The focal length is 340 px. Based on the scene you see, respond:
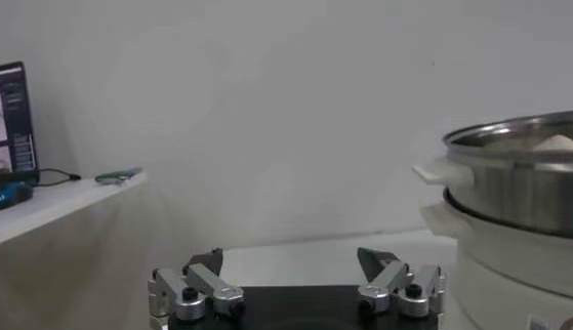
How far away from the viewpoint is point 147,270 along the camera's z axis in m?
0.780

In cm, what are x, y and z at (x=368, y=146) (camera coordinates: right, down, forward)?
(16.4, -3.8, 68.7)

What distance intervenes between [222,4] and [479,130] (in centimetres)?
51.5

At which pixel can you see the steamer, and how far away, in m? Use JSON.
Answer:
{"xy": [527, 182], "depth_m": 0.300}

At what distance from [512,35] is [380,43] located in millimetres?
230

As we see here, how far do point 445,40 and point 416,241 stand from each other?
0.380 m

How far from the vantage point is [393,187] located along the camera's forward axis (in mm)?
696

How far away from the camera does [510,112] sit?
0.649 m

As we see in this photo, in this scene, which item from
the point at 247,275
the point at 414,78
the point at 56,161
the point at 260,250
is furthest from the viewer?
the point at 56,161

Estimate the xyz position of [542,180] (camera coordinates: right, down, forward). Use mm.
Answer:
(215, 14, 288)

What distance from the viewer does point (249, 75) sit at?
0.688 metres

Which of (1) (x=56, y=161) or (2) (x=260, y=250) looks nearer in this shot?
(2) (x=260, y=250)

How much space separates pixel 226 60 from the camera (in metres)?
0.688

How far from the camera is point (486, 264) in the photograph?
361 mm

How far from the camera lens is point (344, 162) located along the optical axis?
69.8 centimetres

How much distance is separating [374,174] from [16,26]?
2.750ft

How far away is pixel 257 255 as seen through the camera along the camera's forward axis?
68.1 cm

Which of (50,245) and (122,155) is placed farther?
(50,245)
